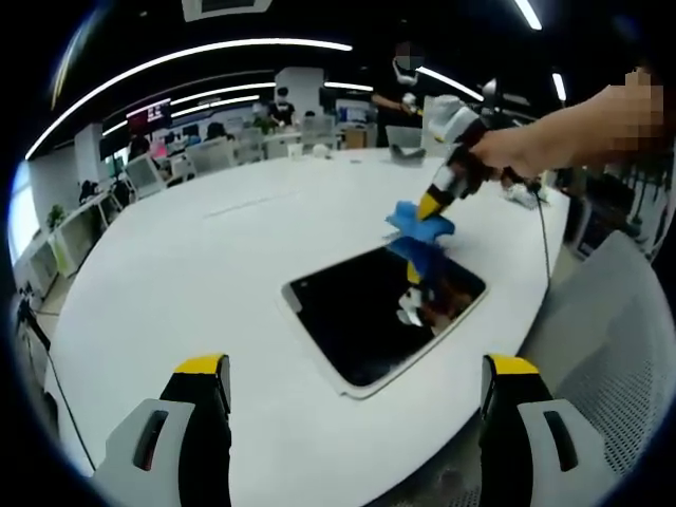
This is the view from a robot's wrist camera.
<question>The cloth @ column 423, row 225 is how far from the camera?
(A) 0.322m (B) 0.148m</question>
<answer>A</answer>
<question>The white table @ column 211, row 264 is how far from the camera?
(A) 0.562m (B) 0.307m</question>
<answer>B</answer>
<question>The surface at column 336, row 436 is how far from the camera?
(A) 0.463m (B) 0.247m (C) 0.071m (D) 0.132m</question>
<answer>D</answer>
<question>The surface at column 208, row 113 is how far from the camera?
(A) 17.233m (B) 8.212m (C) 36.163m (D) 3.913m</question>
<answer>D</answer>
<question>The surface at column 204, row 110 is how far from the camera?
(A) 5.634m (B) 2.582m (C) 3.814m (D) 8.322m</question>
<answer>C</answer>
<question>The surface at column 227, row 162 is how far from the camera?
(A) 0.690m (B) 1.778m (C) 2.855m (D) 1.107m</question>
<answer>B</answer>
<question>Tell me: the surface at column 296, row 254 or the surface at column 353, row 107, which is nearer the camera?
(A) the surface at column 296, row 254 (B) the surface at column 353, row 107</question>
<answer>A</answer>
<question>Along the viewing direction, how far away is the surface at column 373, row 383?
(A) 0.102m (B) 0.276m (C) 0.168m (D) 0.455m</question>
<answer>C</answer>
